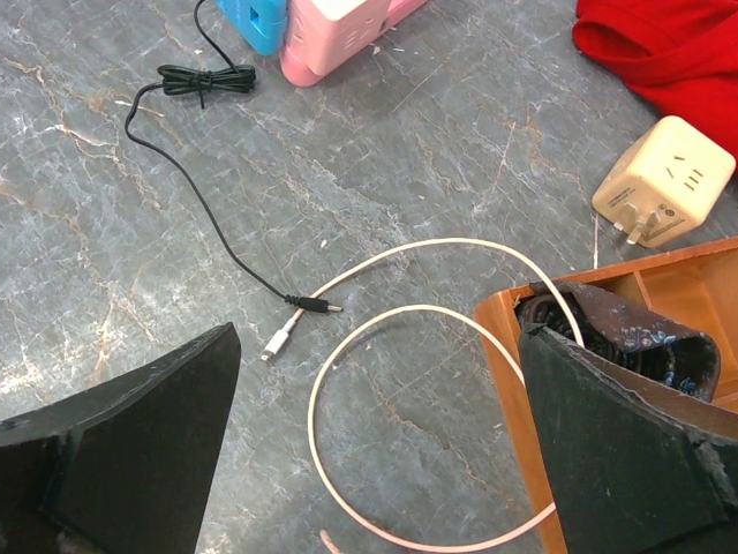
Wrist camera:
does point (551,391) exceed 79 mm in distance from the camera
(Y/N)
Y

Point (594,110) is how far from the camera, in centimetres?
about 37.7 cm

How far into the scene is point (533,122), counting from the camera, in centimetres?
about 36.8 cm

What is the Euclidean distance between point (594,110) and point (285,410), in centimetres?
about 31.4 cm

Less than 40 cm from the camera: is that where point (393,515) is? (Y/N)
Y

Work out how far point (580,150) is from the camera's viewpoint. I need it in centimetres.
about 36.5 cm

